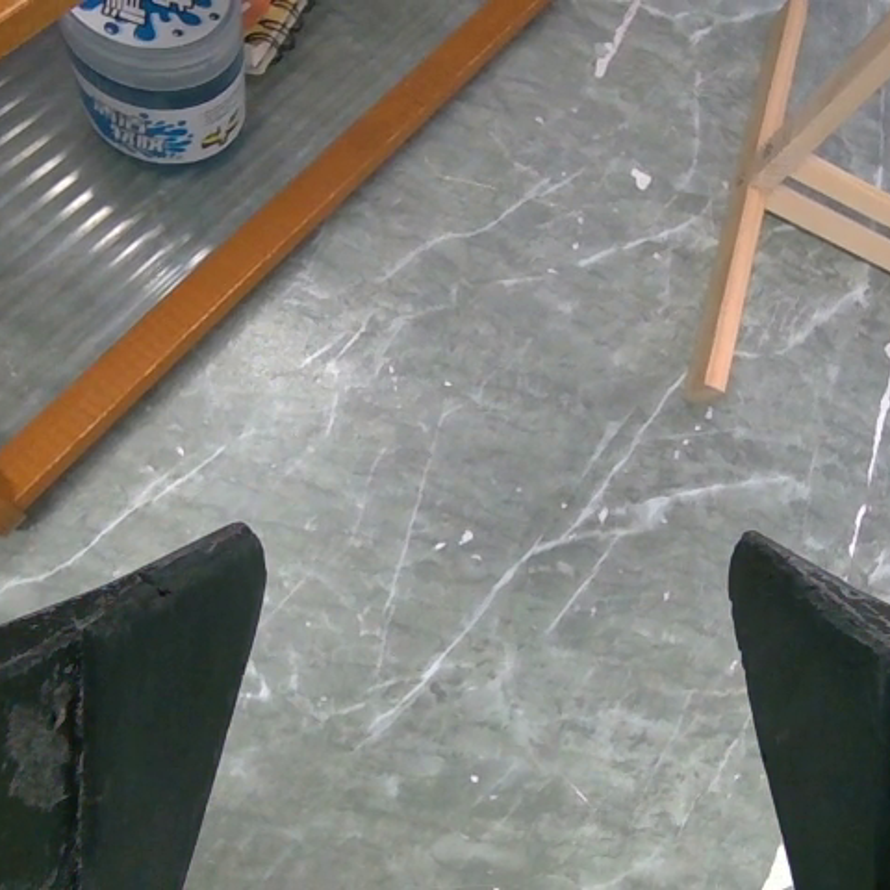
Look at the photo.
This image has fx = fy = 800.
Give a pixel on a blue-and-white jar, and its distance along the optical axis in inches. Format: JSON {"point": [156, 76], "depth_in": 11.4}
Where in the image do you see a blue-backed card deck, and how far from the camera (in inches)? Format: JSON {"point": null, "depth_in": null}
